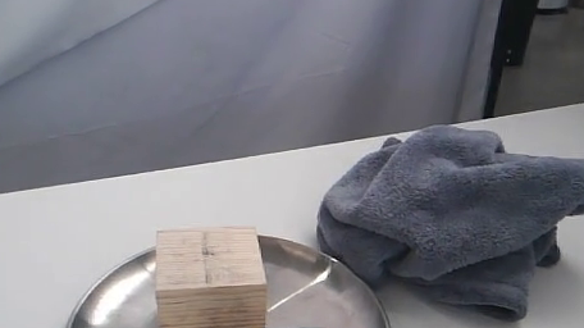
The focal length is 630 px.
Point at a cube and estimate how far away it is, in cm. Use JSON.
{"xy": [210, 294], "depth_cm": 45.9}
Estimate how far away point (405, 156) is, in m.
0.58
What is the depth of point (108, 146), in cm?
120.8
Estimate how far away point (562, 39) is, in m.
4.15
